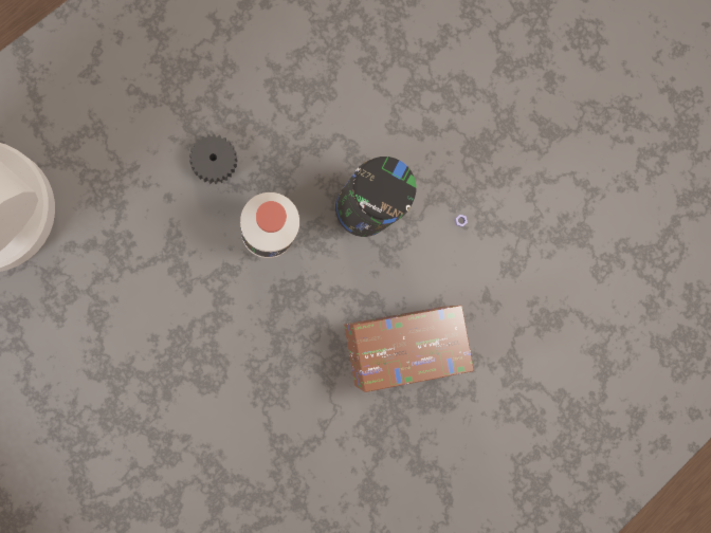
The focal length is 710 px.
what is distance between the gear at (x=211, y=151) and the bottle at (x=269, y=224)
It comes to 15.6 cm.
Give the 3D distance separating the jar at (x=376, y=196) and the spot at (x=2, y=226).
Just about 36.2 cm.
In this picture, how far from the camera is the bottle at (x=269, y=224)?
I'd say 69.3 cm.
